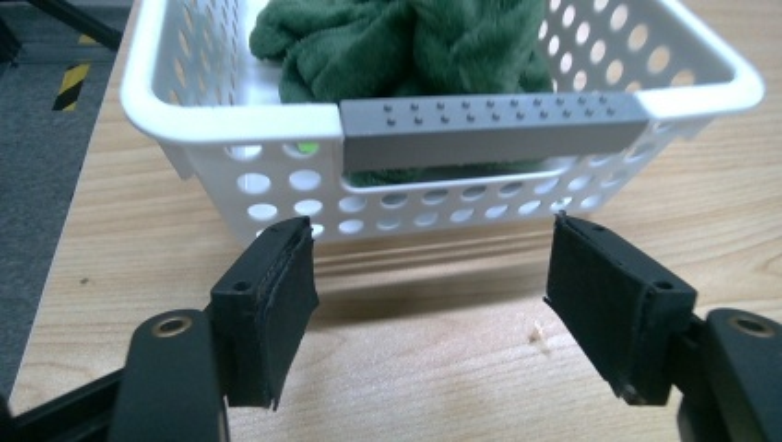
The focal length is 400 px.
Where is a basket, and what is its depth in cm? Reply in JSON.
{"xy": [650, 76], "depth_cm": 14.9}
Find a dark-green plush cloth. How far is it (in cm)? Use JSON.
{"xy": [360, 48], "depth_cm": 14.8}
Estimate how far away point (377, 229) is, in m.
0.15
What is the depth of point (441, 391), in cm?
13.4
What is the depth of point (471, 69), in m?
0.13
